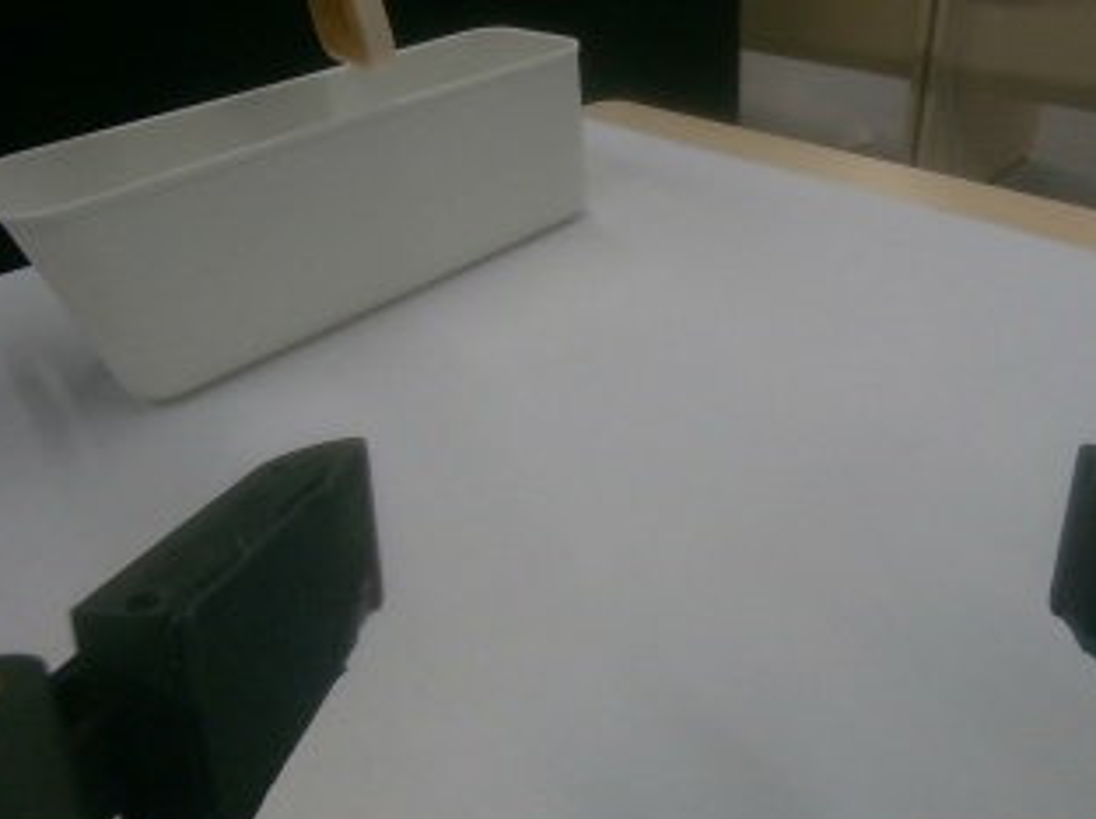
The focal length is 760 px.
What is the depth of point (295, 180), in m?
0.33
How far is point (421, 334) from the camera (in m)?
0.37
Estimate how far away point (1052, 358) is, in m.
0.31
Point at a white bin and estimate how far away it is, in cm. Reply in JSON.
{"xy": [225, 222], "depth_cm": 31.9}
